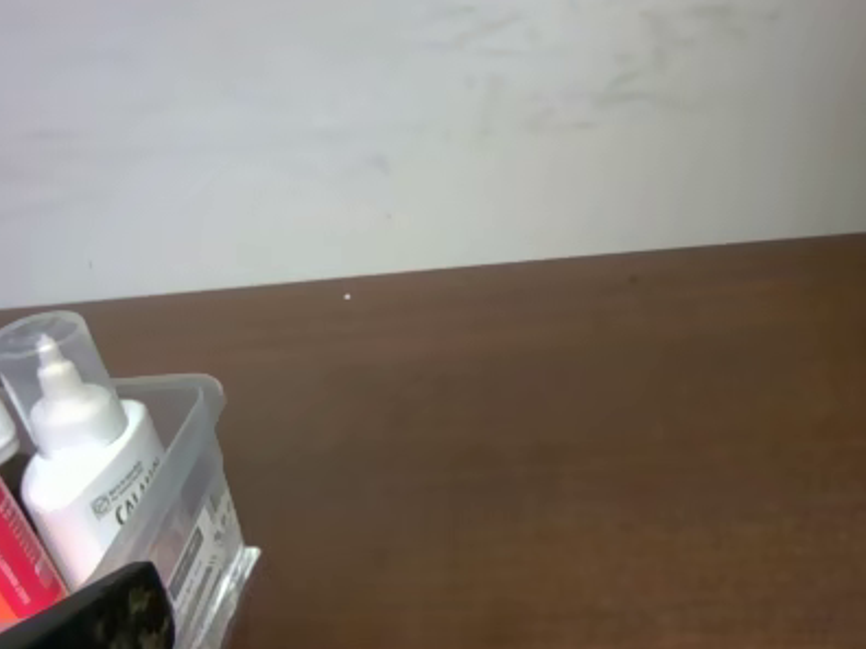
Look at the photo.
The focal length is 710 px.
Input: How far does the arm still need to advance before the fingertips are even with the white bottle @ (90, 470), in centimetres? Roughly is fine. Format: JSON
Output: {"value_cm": 13}
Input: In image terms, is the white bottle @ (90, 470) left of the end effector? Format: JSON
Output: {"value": true}
